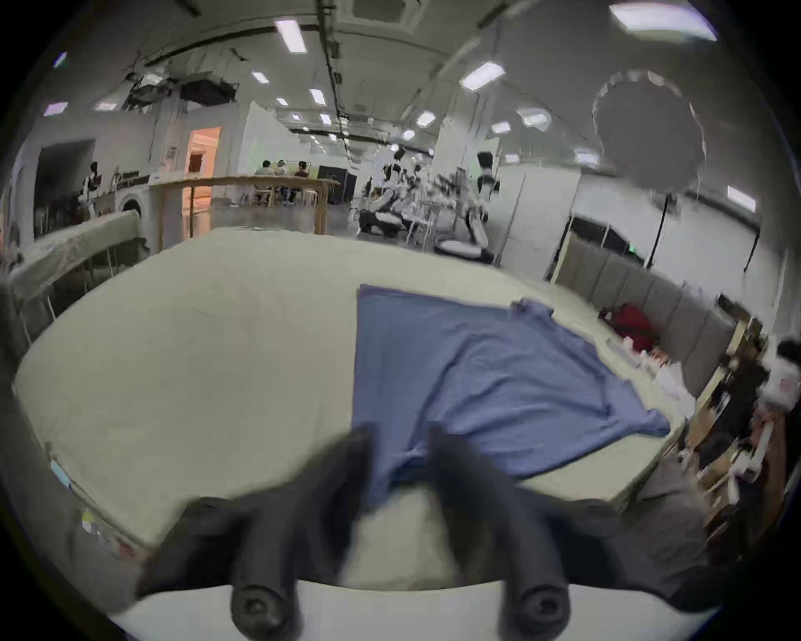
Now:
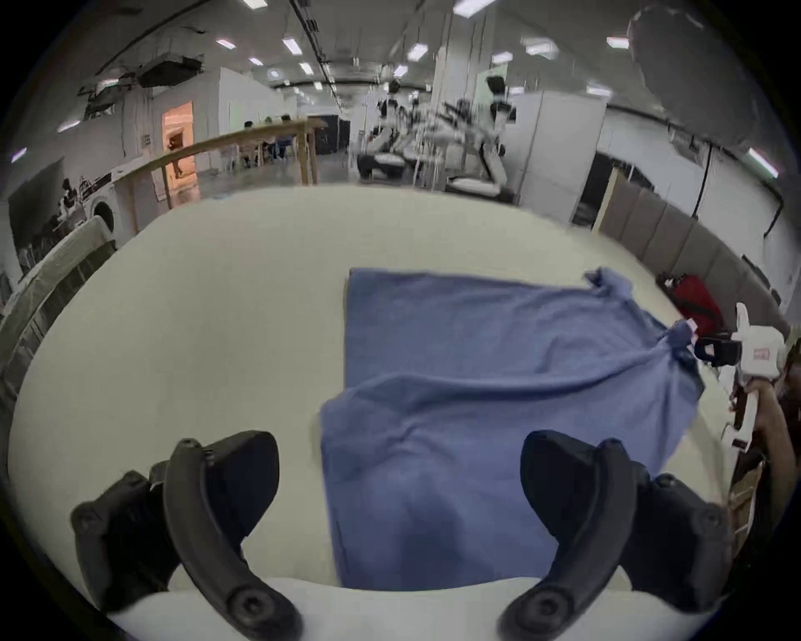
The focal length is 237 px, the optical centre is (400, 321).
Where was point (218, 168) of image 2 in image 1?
[231, 199]
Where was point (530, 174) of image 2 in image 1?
[512, 239]
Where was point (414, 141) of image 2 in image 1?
[412, 203]
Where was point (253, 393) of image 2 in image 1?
[311, 323]
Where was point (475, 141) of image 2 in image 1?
[463, 209]
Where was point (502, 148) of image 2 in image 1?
[485, 216]
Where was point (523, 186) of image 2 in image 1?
[505, 249]
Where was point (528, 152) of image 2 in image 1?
[510, 219]
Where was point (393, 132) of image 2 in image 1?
[394, 194]
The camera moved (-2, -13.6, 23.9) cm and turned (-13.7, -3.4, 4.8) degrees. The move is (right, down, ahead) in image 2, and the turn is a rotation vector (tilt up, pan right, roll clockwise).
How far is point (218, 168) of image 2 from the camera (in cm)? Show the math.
Match in image 1: (231, 199)
Lens distortion: too large to triangulate
Estimated depth: about 399.1 cm
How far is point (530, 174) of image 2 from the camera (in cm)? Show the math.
Match in image 1: (512, 239)
Lens distortion: too large to triangulate
Estimated depth: about 246.5 cm
